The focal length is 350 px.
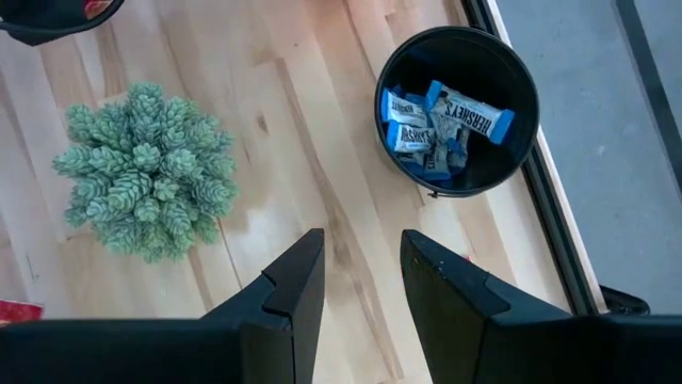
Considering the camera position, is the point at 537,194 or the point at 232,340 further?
the point at 537,194

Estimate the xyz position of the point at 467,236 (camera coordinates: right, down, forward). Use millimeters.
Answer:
(151, 54, 410)

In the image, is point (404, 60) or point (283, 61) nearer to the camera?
point (404, 60)

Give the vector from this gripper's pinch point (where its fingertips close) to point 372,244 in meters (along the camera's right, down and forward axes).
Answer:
(0.028, 0.044, 0.294)

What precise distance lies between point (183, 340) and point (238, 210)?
0.38 metres

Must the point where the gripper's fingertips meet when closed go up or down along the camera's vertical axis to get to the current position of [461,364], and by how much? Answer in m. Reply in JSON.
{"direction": "down", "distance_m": 0.017}

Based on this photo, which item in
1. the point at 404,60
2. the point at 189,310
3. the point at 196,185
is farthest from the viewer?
the point at 189,310

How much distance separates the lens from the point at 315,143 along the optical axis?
405mm

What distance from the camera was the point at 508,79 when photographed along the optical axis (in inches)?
12.67

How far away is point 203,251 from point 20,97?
0.27 m

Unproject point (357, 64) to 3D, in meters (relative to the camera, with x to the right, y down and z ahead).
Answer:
(0.021, -0.150, 0.412)

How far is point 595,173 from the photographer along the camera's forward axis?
4.211ft

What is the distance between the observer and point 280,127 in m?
0.40

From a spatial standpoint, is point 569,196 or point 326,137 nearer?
point 326,137

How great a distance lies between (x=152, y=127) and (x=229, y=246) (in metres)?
0.17

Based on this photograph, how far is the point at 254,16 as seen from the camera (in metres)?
0.41

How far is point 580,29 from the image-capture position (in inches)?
51.66

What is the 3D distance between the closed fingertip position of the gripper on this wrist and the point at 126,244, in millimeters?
236

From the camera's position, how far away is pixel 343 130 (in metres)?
0.41

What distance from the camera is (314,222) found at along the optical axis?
0.40 meters

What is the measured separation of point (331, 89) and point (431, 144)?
0.13m

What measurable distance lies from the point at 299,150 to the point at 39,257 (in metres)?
0.31

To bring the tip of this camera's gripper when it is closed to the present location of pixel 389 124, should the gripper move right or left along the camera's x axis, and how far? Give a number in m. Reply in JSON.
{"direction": "right", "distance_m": 0.037}

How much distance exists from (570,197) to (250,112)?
129.7cm

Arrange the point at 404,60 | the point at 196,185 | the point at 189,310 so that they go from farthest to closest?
1. the point at 189,310
2. the point at 404,60
3. the point at 196,185

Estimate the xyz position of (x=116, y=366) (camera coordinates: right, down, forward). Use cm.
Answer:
(-2.2, 1.7, 3.4)

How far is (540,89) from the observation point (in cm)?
128.6
